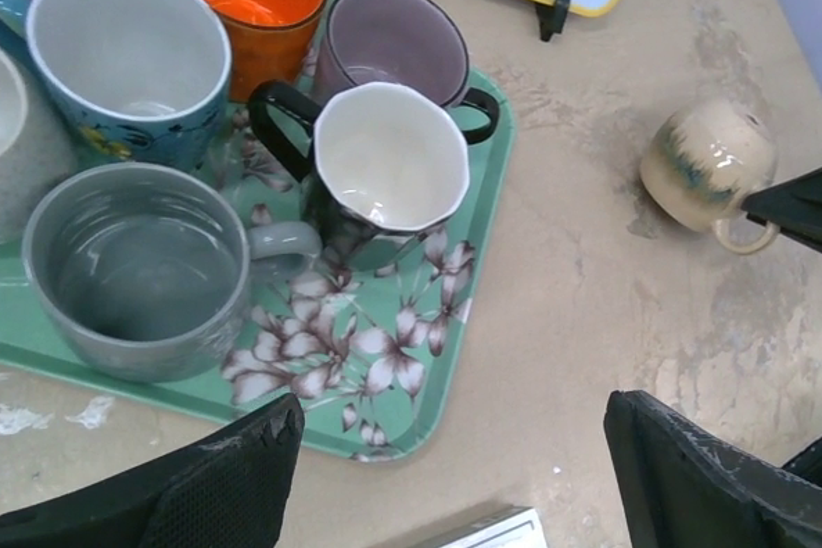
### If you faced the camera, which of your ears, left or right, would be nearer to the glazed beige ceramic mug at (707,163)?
left

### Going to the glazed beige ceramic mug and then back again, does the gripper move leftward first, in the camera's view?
no

